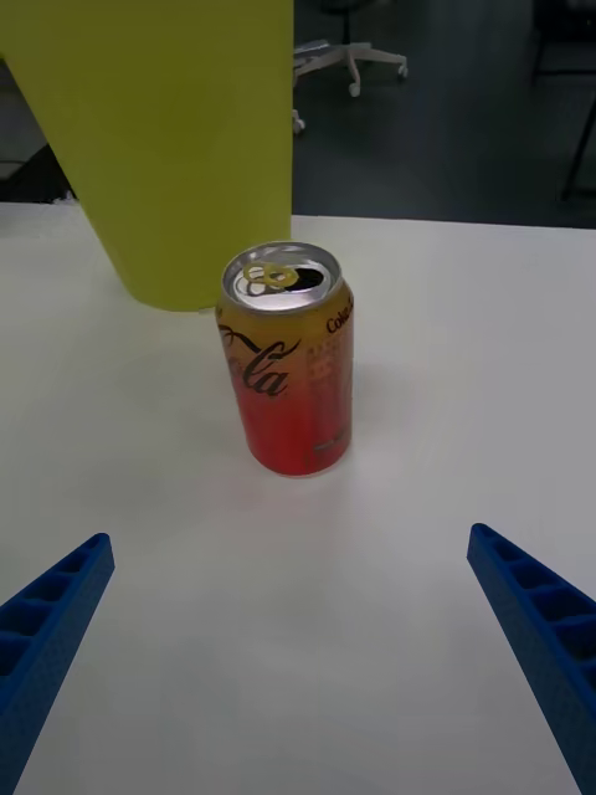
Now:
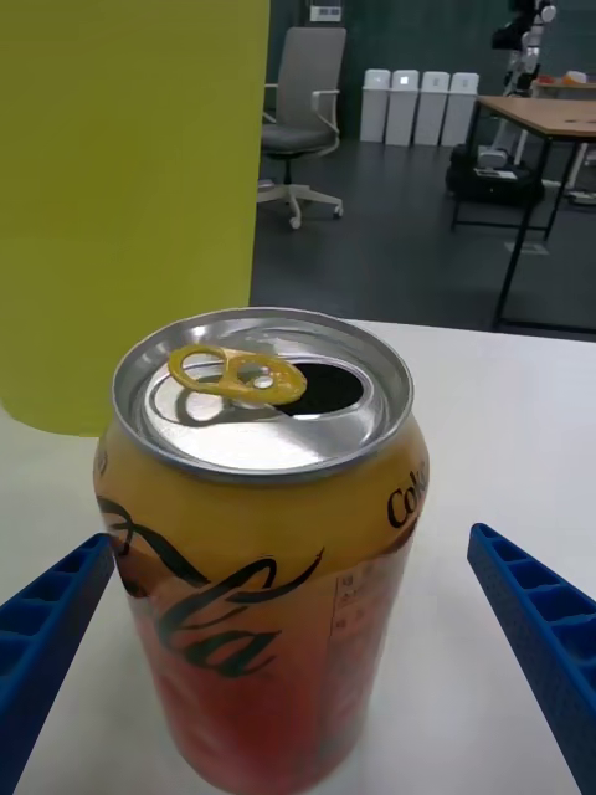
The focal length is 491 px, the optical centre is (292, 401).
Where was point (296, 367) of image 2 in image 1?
[295, 270]
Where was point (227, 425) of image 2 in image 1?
[266, 295]
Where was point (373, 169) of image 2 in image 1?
[446, 10]
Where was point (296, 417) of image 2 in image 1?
[293, 292]
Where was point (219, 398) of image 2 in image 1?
[263, 285]
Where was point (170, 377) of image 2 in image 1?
[243, 277]
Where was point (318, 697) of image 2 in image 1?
[310, 412]
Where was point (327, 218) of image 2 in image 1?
[389, 80]
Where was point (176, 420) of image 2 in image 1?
[247, 294]
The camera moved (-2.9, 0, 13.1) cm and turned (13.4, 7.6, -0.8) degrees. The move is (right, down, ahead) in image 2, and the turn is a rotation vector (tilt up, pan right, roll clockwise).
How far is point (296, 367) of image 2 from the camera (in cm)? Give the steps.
In image 1: (295, 270)
Lens distortion: small
Corrected for the turn = (295, 270) rotated by (-13.4, -7.6, 0.8) degrees = (231, 387)
Shift in x = 231 - 296 = -65 px
Pixels from centre = 231 - 292 = -61 px
Depth = (focal length * move right - pixels from centre * move ahead) / shift = (491 * (-2.9) - (-61) * 13.1) / (-65) = (-1423.9 - (-799.1)) / (-65) = -624.8 / (-65) = 9.6 cm
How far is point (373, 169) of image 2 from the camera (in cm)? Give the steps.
In image 1: (446, 10)
Lens distortion: too large to triangulate
Depth ~ 348.2 cm
